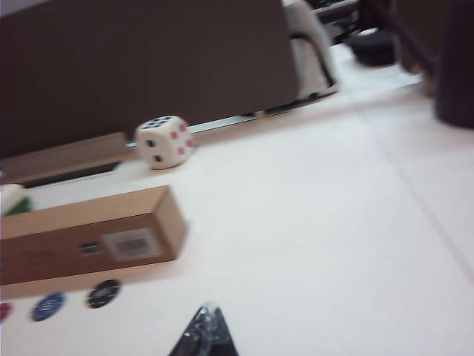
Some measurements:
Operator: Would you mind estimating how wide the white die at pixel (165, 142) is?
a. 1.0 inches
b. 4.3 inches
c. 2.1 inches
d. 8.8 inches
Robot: b
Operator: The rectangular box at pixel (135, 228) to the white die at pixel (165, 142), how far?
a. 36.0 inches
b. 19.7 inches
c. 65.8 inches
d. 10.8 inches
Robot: d
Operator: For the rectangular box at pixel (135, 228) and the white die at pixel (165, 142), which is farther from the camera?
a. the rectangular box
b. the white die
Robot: b
